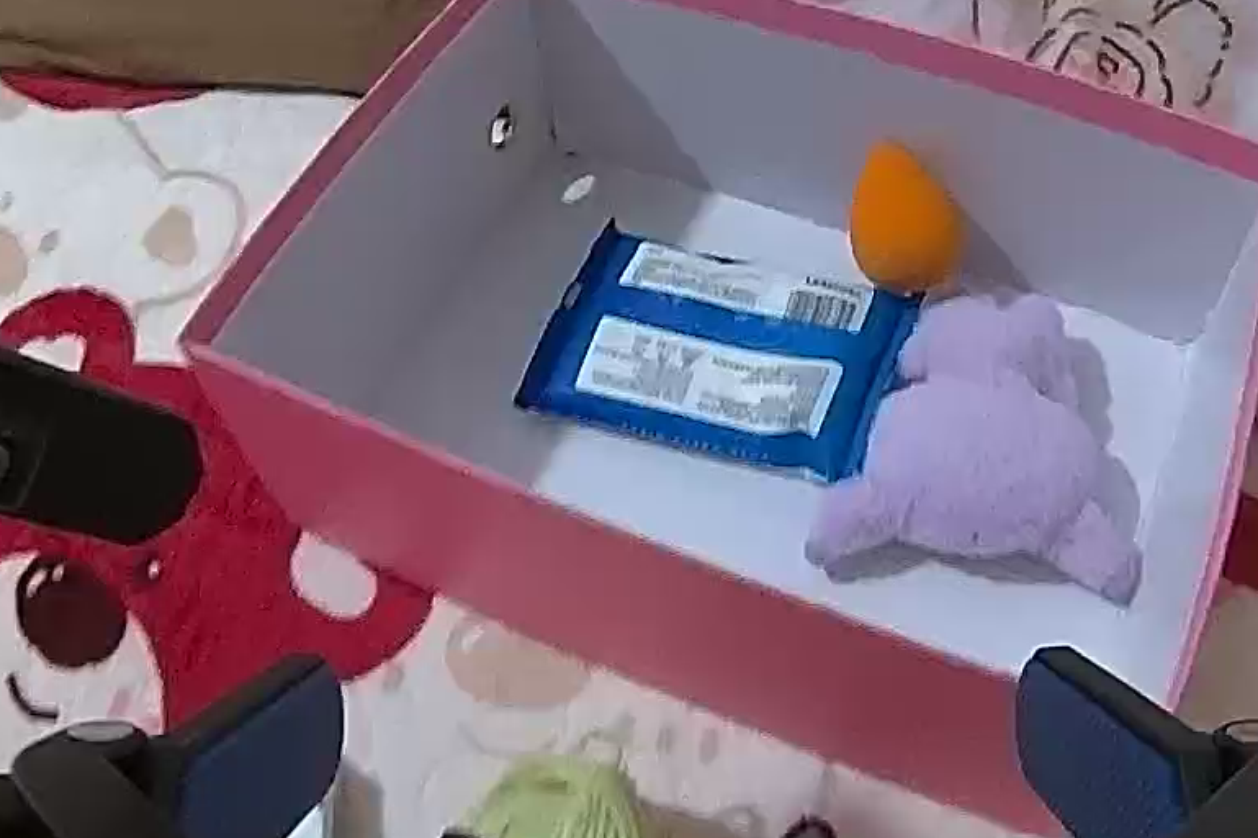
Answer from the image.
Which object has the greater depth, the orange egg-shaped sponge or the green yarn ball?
The orange egg-shaped sponge
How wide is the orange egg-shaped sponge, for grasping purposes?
0.041 meters
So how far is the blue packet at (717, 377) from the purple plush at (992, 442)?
0.096 meters
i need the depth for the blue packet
0.416 meters
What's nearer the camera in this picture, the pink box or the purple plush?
The pink box
